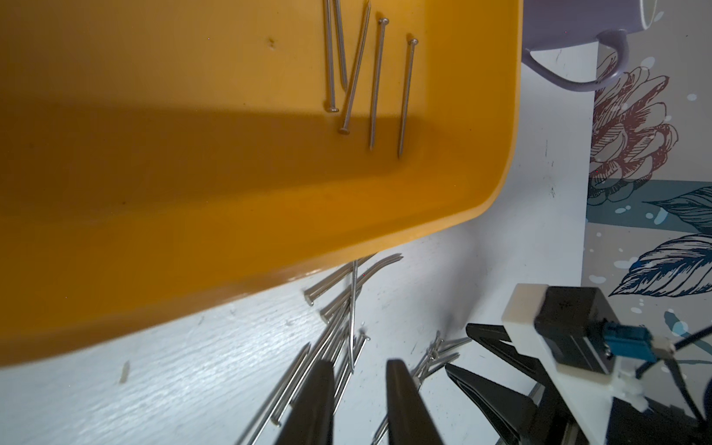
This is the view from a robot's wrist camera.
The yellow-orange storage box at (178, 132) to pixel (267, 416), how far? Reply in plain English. distance from the yellow-orange storage box at (178, 132) to pixel (267, 416) is roughly 14.0 centimetres
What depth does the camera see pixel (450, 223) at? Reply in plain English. In this image, the depth of pixel (450, 223) is roughly 13.4 centimetres.
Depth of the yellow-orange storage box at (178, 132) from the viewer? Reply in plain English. The camera sees the yellow-orange storage box at (178, 132) at a depth of 11.7 centimetres.
